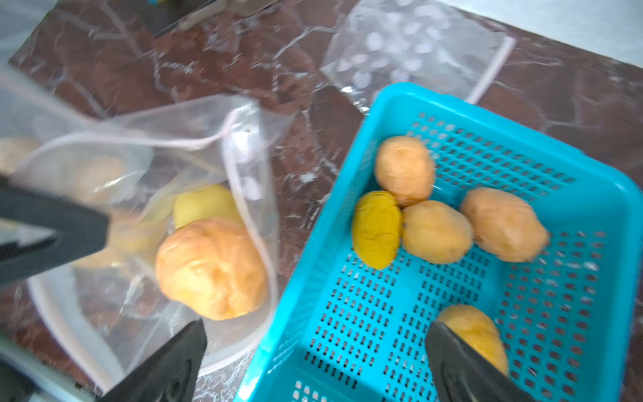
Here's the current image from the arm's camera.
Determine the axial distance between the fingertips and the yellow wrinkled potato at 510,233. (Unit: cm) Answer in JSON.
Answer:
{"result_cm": 14.7}
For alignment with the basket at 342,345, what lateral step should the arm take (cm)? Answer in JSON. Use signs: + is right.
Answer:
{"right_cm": 3.4}
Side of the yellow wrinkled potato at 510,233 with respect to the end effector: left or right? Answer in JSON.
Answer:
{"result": "right"}
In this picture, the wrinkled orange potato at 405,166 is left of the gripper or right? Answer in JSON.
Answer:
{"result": "right"}
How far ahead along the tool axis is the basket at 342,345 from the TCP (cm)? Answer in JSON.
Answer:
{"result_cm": 11.3}
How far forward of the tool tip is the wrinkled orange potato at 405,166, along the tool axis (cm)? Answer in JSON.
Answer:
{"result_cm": 18.6}
